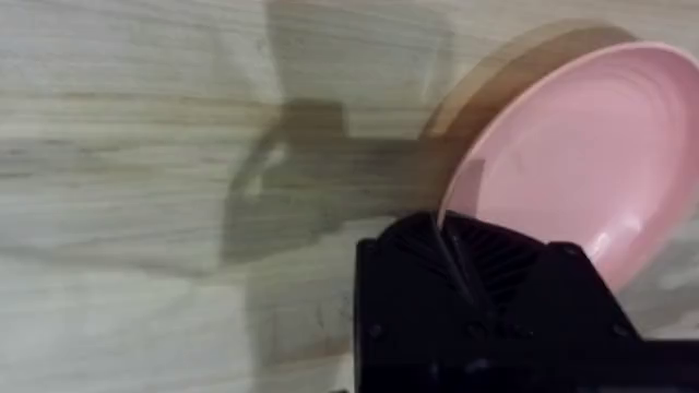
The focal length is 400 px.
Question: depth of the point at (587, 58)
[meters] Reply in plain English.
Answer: The point at (587, 58) appears at a camera distance of 0.191 meters.

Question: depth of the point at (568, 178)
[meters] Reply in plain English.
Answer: The point at (568, 178) appears at a camera distance of 0.223 meters.

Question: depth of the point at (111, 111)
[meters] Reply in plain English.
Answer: The point at (111, 111) appears at a camera distance of 0.145 meters.

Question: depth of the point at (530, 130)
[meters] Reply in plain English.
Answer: The point at (530, 130) appears at a camera distance of 0.206 meters.

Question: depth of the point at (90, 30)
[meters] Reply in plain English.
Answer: The point at (90, 30) appears at a camera distance of 0.132 meters.

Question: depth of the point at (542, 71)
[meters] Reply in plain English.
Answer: The point at (542, 71) appears at a camera distance of 0.197 meters.

